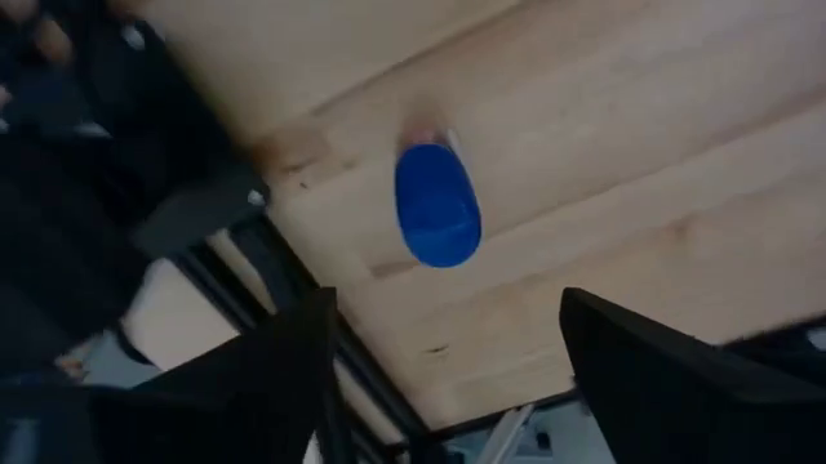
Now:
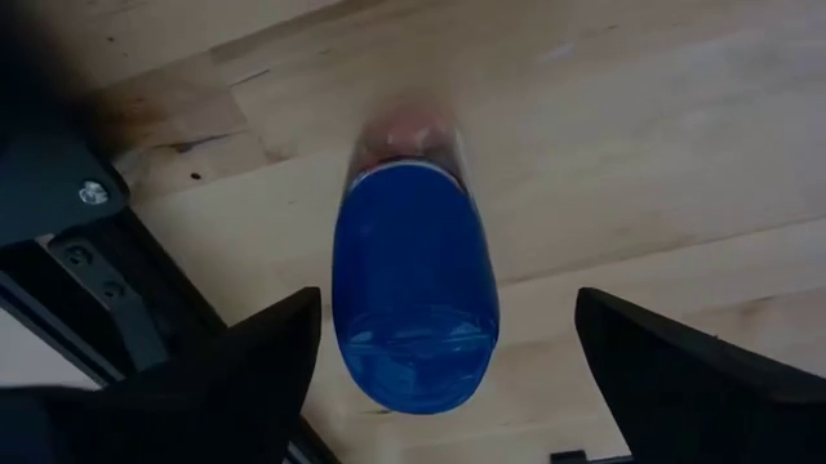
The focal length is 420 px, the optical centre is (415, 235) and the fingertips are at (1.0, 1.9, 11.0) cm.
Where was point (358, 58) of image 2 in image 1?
[390, 101]
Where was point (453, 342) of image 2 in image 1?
[453, 224]
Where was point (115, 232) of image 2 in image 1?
[261, 226]
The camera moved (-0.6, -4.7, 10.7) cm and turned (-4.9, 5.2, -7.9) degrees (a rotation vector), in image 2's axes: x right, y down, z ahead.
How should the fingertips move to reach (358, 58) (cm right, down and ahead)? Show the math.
In image 1: (390, 101)
Lens distortion: small
Corrected for the turn = (390, 101) rotated by (4.9, -5.2, 7.9) degrees = (372, 54)
Disparity in x = 372 - 358 = 14 px
Pixels from centre = 372 - 415 = -43 px
Depth = (focal length · move right - pixels from centre · move ahead) / disparity = (420 · (-0.6) - (-43) · 10.7) / 14 = (-252 - (-460.1)) / 14 = 208.1 / 14 = 14.9 cm
Right of the camera = (x - centre x) · depth / focal length = (358 - 415) · 14.9 / 420 = -2.0 cm
Down from the camera = (y - centre y) · depth / focal length = (58 - 235) · 14.9 / 420 = -6.3 cm
From the fingertips = (right, down, depth) - fingertips = (-2.0, -6.3, 14.9) - (1.0, 1.9, 11.0) = (-3.0, -8.2, 3.9) cm
If I closed now, would that point be between the fingertips? no
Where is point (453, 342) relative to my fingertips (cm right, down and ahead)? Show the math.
In image 1: (453, 224)
Lens distortion: small
Corrected for the turn = (453, 224) rotated by (4.9, -5.2, 7.9) degrees = (419, 191)
Disparity in y = 191 - 342 = -151 px
Pixels from centre = 191 - 235 = -44 px
Depth = (focal length · move down - pixels from centre · move ahead) / disparity = (420 · (-4.7) - (-44) · 10.7) / (-151) = (-1974 - (-470.8)) / (-151) = -1503.2 / (-151) = 10.0 cm
Right of the camera = (x - centre x) · depth / focal length = (453 - 415) · 10.0 / 420 = 0.9 cm
Down from the camera = (y - centre y) · depth / focal length = (342 - 235) · 10.0 / 420 = 2.5 cm
From the fingertips = (right, down, depth) - fingertips = (0.9, 2.5, 10.0) - (1.0, 1.9, 11.0) = (-0.1, 0.6, -1.0) cm
If I closed now, would that point be between the fingertips? yes
